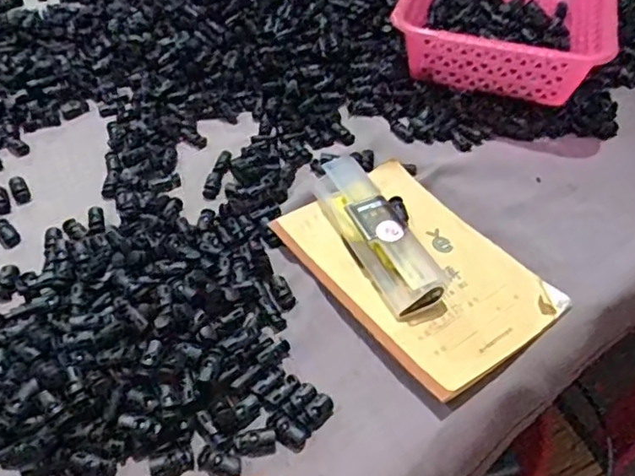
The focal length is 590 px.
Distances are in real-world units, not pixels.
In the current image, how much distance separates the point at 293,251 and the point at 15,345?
0.22m

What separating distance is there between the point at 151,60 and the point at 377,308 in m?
0.39

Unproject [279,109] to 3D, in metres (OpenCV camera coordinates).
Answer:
(-0.040, -0.135, 0.622)

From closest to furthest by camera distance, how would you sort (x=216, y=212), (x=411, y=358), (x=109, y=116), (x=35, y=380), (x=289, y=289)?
(x=35, y=380)
(x=411, y=358)
(x=289, y=289)
(x=216, y=212)
(x=109, y=116)

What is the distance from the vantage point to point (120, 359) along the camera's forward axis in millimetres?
391

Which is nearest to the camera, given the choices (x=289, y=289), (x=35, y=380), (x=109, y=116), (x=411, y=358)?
(x=35, y=380)

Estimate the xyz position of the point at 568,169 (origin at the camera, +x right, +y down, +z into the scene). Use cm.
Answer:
(24.7, -6.8, 58.5)

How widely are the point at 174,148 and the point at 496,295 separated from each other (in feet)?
1.09

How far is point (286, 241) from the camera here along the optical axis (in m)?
0.50

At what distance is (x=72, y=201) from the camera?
1.738 ft

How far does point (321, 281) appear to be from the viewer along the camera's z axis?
47.6cm

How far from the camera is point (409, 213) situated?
527mm

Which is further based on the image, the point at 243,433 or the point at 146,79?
the point at 146,79

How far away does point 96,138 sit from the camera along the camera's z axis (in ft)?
1.92

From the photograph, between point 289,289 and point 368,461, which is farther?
point 289,289

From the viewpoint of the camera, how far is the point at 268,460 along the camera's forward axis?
382 millimetres

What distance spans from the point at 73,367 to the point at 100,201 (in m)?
0.19

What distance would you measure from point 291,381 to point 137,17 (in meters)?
0.49

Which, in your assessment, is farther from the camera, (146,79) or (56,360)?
(146,79)

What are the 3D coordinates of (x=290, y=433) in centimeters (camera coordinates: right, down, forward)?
(-1.8, 12.8, 38.9)

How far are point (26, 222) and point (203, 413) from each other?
0.25 metres

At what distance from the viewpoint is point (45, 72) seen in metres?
0.63

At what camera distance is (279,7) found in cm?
66.5
